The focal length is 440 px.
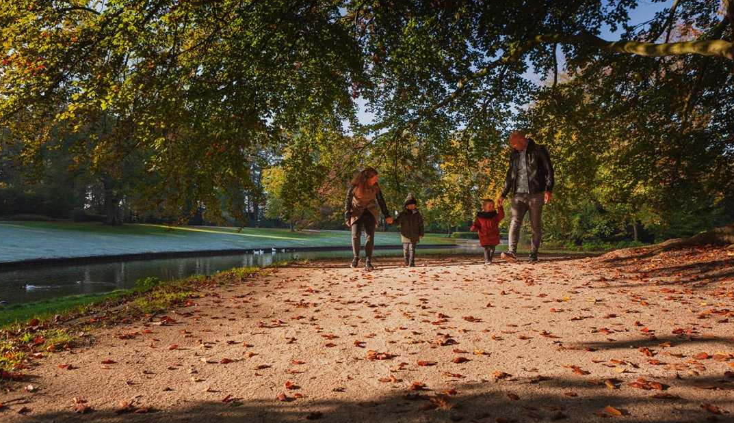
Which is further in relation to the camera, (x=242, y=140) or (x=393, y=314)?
(x=242, y=140)

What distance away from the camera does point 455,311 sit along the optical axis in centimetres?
562

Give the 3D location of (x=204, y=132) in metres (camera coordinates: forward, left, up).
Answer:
(8.27, 3.01, 1.46)

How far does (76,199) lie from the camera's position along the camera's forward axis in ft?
129

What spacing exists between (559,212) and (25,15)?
16.4 meters

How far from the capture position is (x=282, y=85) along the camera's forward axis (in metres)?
9.16

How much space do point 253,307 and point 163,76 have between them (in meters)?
4.90

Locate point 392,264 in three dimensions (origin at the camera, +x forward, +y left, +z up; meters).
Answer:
(11.69, -0.67, -1.39)

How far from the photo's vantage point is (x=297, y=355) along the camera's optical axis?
4.21 meters

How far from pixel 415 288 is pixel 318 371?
3688 mm

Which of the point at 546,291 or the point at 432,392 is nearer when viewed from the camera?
the point at 432,392

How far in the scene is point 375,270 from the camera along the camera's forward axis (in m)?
9.62

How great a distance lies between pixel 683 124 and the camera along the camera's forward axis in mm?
11527

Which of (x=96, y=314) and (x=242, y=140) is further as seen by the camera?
(x=242, y=140)

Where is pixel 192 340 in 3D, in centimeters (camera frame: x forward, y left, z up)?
(483, 188, -140)

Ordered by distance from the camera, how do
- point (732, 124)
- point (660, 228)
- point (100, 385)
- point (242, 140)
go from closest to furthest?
point (100, 385) < point (242, 140) < point (732, 124) < point (660, 228)

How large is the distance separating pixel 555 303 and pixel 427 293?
186 centimetres

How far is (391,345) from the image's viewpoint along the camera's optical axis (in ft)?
14.4

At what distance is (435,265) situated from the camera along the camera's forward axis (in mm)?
10411

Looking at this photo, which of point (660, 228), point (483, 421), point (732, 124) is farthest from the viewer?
point (660, 228)

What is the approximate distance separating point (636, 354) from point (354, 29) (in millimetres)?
9901

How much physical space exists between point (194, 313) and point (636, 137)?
43.4 feet

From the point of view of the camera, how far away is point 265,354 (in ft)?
14.1
